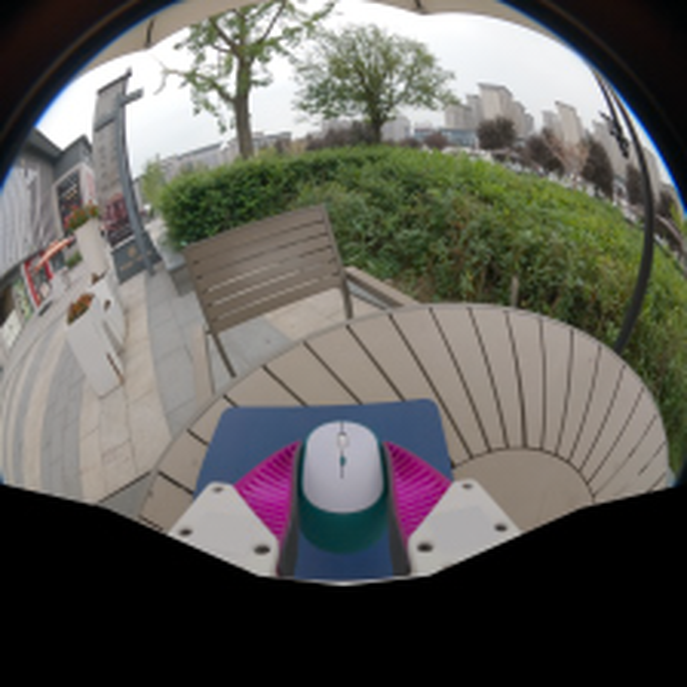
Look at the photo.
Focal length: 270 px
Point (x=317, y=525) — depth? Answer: I'd estimate 0.112 m.
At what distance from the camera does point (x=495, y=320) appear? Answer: About 0.389 m from the camera.
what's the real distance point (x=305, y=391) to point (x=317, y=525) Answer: Best guess: 0.218 m.
